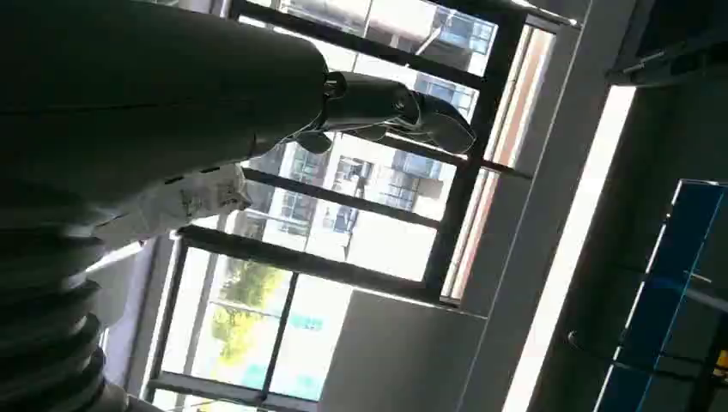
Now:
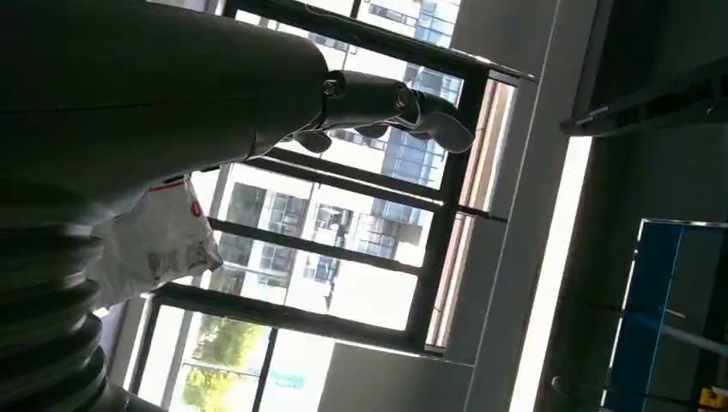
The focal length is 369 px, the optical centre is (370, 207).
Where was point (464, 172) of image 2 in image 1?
[492, 125]
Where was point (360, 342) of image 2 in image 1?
[377, 291]
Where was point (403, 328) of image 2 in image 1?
[419, 279]
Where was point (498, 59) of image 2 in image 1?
[536, 4]
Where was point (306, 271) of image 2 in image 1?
[325, 221]
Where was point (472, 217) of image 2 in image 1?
[496, 173]
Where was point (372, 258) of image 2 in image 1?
[391, 210]
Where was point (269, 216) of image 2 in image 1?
[290, 166]
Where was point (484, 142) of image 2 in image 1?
[514, 94]
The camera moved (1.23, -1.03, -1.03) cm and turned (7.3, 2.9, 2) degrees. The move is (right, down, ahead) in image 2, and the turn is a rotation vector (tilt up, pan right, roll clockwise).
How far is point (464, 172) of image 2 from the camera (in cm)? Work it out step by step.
Match in image 1: (492, 125)
Lens distortion: small
Corrected for the turn = (492, 125) rotated by (-7.3, -2.9, -2) degrees = (467, 170)
Shift in x = 467 − 464 = 3 px, too small to triangulate
Depth by eye ≈ 242.1 cm
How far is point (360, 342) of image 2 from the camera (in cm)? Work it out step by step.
Match in image 1: (377, 291)
Lens distortion: small
Corrected for the turn = (377, 291) rotated by (-7.3, -2.9, -2) degrees = (362, 342)
Shift in x = 362 − 360 = 2 px, too small to triangulate
Depth by eye ≈ 232.2 cm
